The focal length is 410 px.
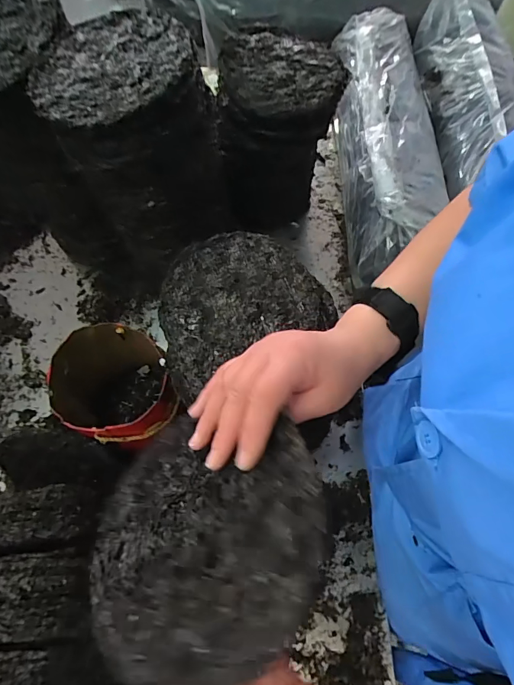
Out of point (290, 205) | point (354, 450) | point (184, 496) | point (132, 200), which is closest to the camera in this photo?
point (184, 496)

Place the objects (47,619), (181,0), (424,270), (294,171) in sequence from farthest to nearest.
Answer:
(181,0) > (294,171) > (47,619) > (424,270)

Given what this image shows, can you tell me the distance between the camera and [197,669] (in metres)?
0.240

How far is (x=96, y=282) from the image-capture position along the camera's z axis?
0.829 m

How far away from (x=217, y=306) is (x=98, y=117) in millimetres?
240

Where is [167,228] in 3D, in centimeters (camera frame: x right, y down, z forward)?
(-13.4, -17.1, 62.4)

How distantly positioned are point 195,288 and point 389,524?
13.56 inches

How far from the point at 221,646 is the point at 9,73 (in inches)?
25.25

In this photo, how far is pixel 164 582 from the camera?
0.280 m

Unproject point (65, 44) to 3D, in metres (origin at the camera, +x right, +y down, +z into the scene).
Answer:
(-0.233, -0.363, 0.511)

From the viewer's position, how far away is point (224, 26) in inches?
39.90

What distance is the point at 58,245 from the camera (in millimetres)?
841

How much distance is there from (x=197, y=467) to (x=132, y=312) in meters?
0.538

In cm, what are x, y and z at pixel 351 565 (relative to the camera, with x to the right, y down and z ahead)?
(14.0, 33.2, 60.3)

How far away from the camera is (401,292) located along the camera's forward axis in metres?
0.370

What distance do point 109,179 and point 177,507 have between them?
420 mm

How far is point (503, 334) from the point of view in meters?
0.211

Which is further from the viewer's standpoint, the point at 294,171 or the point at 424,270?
the point at 294,171

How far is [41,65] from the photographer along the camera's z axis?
504mm

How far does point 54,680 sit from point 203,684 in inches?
11.03

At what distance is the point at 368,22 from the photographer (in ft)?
3.223

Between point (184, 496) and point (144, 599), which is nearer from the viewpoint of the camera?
point (144, 599)
